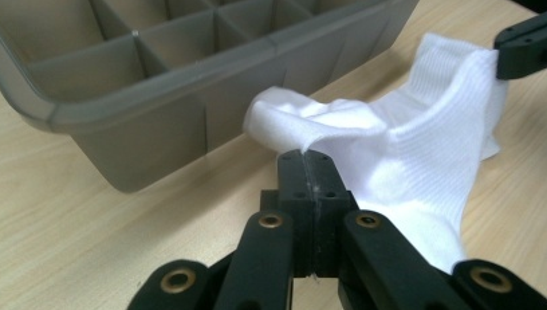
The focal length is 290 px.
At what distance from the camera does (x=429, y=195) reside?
17.3 cm

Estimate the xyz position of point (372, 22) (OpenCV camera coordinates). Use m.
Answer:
(0.072, -0.098, 0.213)

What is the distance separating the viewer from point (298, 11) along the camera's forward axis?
224 mm

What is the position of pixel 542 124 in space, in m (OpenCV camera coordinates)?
(0.247, -0.028, 0.264)

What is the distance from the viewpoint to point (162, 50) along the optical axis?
0.645ft

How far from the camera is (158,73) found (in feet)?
0.592

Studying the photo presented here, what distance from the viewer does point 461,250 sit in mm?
159

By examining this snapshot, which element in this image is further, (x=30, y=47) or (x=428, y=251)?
(x=30, y=47)

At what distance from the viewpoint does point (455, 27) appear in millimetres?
344

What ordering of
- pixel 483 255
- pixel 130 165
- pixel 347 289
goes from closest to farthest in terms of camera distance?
pixel 347 289 < pixel 130 165 < pixel 483 255

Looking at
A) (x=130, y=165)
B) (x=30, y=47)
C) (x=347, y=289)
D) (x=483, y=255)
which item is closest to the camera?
(x=347, y=289)

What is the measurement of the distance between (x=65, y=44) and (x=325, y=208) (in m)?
0.244

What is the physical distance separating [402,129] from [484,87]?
5.7cm

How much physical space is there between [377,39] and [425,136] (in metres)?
0.120

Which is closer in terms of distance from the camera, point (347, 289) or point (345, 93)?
point (347, 289)

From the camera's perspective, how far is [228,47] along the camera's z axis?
8.40 inches

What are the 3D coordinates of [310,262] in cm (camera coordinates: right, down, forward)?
(1.0, 3.0, 8.0)

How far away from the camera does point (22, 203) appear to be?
15.8 cm

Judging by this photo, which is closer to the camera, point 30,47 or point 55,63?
point 55,63

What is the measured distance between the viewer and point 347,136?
14.1 cm

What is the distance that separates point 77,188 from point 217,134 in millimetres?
86

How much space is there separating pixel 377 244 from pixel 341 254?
0.67 inches

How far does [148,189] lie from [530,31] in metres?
0.234
